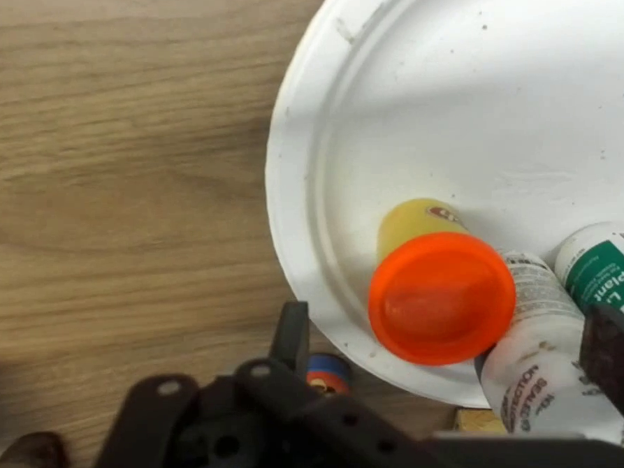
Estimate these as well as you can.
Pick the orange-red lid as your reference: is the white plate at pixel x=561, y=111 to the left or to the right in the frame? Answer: right
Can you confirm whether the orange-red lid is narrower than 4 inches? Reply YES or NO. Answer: YES
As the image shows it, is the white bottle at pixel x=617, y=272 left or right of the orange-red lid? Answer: right
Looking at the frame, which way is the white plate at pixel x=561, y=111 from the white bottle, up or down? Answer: up
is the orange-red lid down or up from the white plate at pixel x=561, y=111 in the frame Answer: down
